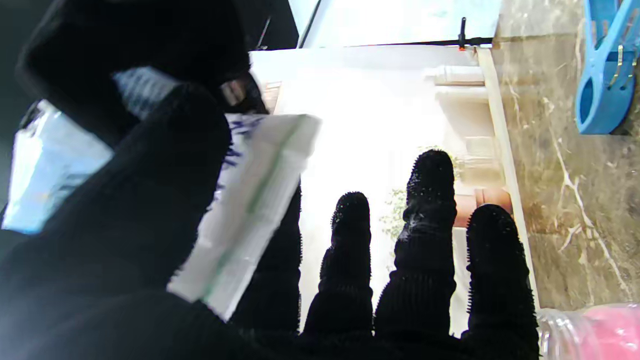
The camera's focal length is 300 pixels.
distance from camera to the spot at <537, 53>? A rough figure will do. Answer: 48 centimeters.
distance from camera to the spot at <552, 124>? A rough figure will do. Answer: 43 centimeters.
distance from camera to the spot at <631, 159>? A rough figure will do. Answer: 28 centimeters.
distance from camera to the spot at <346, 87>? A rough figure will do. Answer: 95 centimeters.
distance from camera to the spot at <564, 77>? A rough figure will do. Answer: 40 centimeters.
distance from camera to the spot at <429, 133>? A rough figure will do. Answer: 79 centimeters.
